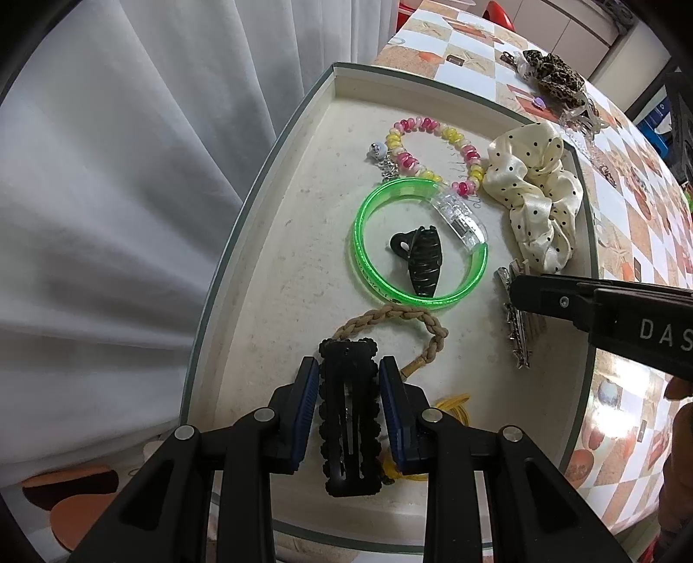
Prompt: In the actual world, point (386, 263) is how far from the scalloped black clip seen at (349, 416)? Report lengths in cm.
Response: Approx. 8.3 centimetres

Prompt: Which has more distance from the camera: the scalloped black clip seen at (349, 416) or point (158, 263)?
Response: Point (158, 263)

Prompt: So which is further, point (126, 329) or point (495, 234)?
Response: Point (126, 329)

Prompt: What's the distance from my viewpoint to point (230, 417)? Report lengths in cm.
Response: Approx. 13.2 centimetres

Prompt: what depth is point (373, 156) at
Report lengths in cm.
Response: Approx. 16.1 centimetres

Prompt: How far from the camera would you say point (332, 410) is? Report lengths in cm.
Response: Approx. 12.0 centimetres

Prompt: Depth of point (386, 263) from the viewer? Report lengths in cm.
Response: Approx. 14.7 centimetres

Prompt: How much is the distance from point (158, 263) to point (332, 410)? Report lengths in cm.
Response: Approx. 35.3 centimetres

